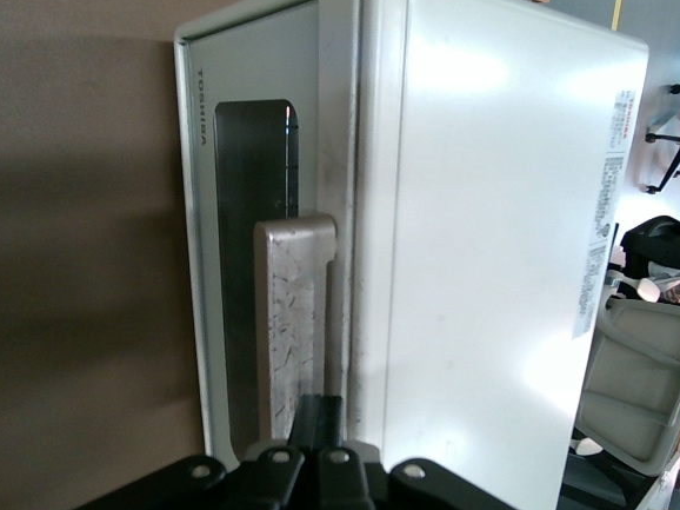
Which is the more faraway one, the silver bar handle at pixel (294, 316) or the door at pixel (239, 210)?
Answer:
Between the silver bar handle at pixel (294, 316) and the door at pixel (239, 210), the one lying at greater depth is the door.
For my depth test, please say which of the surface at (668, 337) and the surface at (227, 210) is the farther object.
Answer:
Comparing the surface at (227, 210) and the surface at (668, 337), the more distant object is the surface at (668, 337).
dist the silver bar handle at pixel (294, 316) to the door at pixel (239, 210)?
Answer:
The 3D distance between the silver bar handle at pixel (294, 316) and the door at pixel (239, 210) comes to 3.6 in.
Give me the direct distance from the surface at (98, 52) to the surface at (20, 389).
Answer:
The actual distance between the surface at (98, 52) and the surface at (20, 389) is close to 8.2 in.
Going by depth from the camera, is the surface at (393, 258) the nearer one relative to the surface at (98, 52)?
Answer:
Yes.
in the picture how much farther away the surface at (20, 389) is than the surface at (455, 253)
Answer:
The depth gap between the surface at (455, 253) and the farther surface at (20, 389) is 4.0 in.
